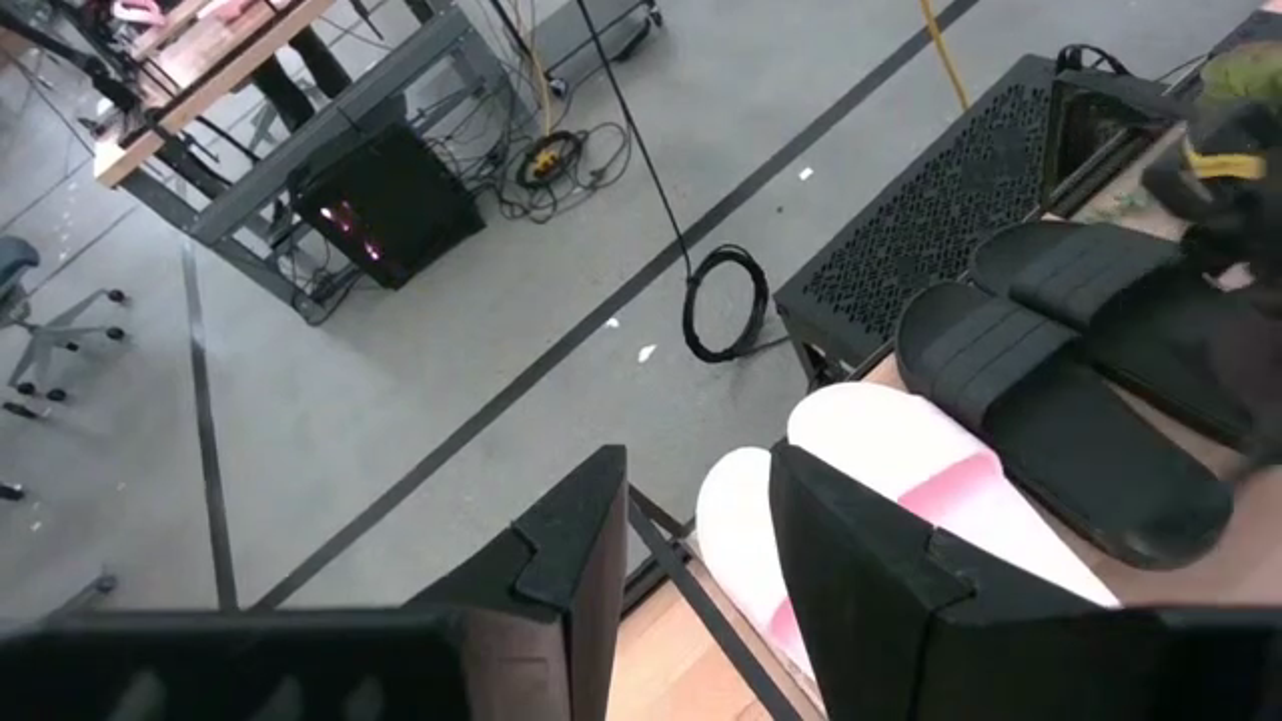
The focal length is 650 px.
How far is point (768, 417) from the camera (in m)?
1.53
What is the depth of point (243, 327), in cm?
278.9
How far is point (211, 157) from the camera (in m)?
2.64
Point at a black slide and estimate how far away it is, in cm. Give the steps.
Position in the image: (986, 359)
Edges: (1012, 479), (1101, 379)
Size in pixels = √((1101 - 1012)² + (479 - 379)²) = 134 px
True size ≈ 9.0 cm
Distance from the camera = focal length × true size / size in pixels = 650 × 9.0 / 134 = 43.7 cm
